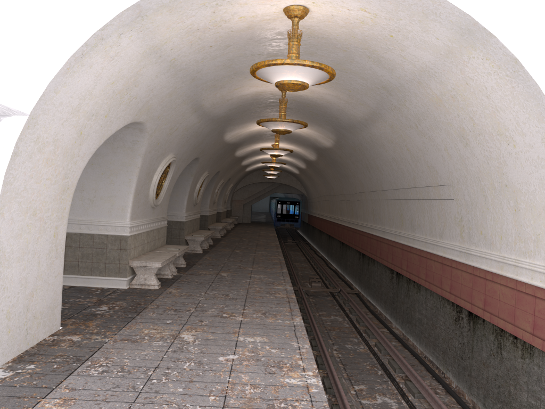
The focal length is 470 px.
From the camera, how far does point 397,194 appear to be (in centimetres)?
1065

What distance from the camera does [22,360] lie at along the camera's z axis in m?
4.80

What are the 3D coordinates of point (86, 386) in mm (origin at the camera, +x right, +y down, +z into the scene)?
(-1669, 1635, 4234)

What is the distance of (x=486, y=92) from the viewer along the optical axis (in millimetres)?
5224

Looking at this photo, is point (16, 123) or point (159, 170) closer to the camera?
point (16, 123)

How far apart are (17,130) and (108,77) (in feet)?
6.93

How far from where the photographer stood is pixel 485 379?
6592mm

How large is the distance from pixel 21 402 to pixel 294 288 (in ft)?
37.1

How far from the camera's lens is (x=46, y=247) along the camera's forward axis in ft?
17.8

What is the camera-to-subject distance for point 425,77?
609 cm

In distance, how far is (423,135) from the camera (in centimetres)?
763

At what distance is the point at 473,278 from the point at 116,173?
6.21m

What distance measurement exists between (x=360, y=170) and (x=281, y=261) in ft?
11.5

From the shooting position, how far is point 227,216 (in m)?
32.7

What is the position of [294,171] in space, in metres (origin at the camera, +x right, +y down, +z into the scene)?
(1.36, -2.05, 29.02)

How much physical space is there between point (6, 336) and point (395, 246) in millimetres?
8480

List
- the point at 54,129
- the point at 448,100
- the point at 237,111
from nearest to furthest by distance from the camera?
the point at 54,129
the point at 448,100
the point at 237,111

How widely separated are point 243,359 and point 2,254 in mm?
2667

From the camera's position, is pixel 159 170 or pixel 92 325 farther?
pixel 159 170

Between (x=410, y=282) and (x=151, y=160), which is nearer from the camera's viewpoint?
(x=151, y=160)

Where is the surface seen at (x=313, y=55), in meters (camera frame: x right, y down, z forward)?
(0.62, -2.26, 7.14)

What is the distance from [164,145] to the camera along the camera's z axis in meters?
9.20

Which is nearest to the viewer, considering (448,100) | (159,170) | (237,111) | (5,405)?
(5,405)
